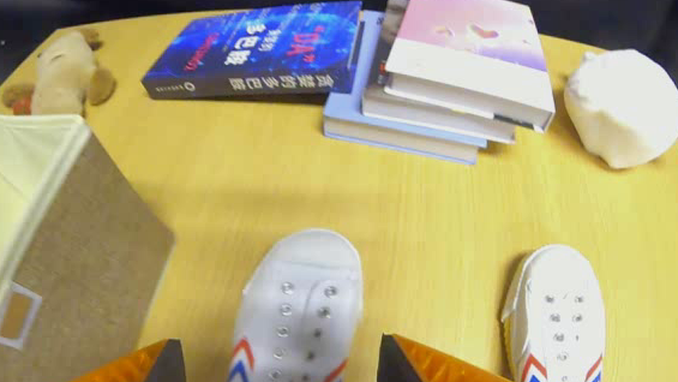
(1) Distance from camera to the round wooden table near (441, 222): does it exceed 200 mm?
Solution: Yep
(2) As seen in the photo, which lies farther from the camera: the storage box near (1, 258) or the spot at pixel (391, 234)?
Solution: spot at pixel (391, 234)
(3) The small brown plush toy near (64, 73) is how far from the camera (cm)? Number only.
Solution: 43.6
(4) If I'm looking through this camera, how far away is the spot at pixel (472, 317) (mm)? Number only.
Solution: 294
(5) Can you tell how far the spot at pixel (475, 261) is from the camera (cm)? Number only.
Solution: 32.6
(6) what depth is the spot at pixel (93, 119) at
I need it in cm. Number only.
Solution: 44.8
